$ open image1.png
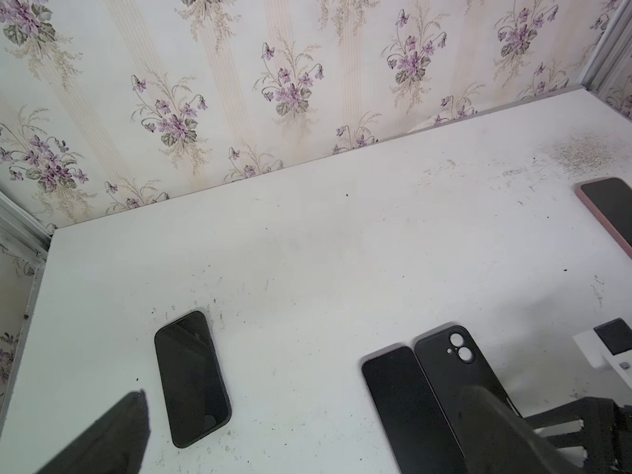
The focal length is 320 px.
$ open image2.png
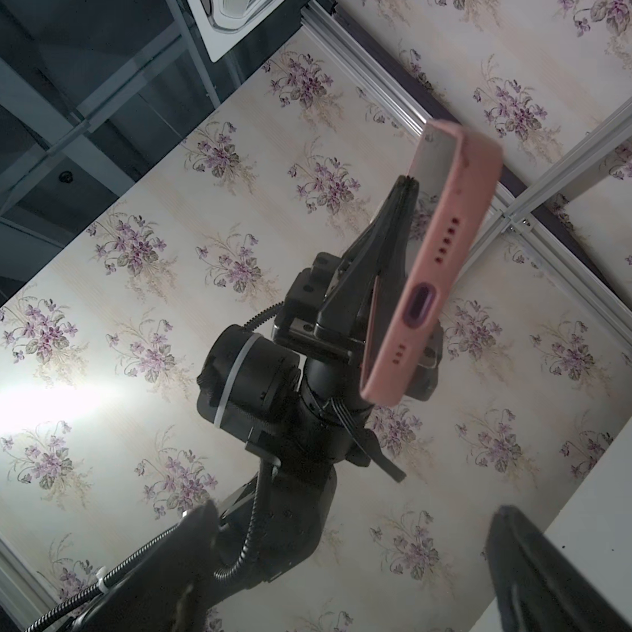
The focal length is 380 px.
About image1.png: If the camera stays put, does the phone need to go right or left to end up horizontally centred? Right
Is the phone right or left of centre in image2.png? Right
